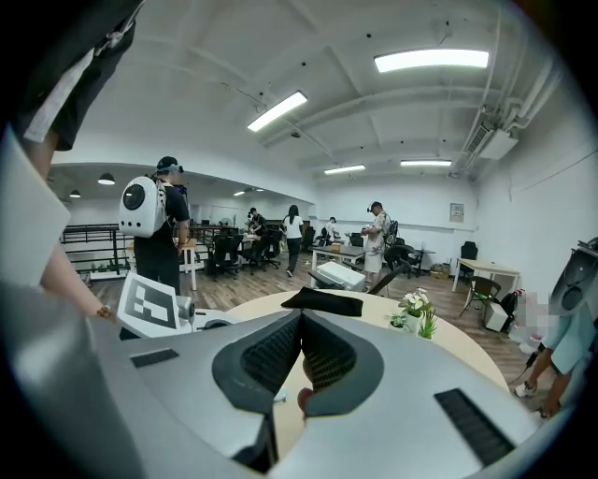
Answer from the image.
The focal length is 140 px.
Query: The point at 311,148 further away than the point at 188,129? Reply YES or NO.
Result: YES
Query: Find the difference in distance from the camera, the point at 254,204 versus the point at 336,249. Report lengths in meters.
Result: 2.83 metres
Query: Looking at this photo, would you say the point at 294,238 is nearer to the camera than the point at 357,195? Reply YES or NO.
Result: YES
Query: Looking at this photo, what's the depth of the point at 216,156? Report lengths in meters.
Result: 2.61 metres
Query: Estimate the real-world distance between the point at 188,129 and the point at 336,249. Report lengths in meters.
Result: 3.87 metres
